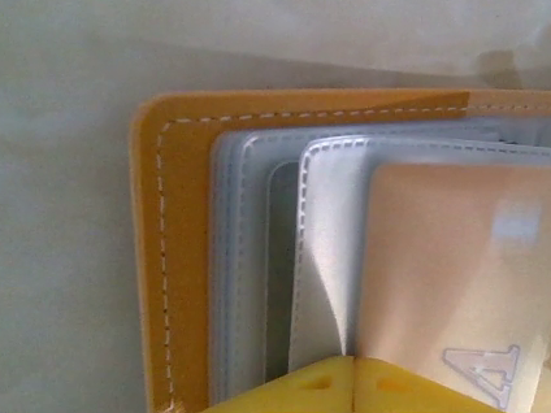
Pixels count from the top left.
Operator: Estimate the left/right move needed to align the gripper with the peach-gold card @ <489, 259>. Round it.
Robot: right by 2 centimeters
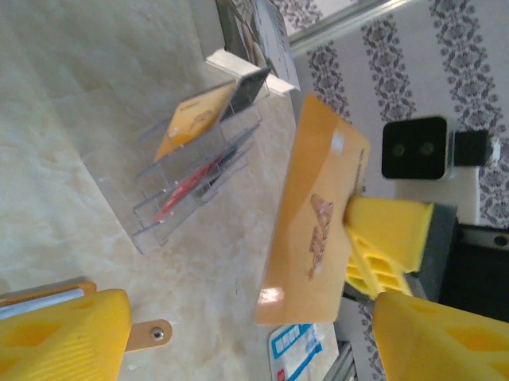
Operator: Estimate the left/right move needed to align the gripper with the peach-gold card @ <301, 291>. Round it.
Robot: right by 2 centimeters
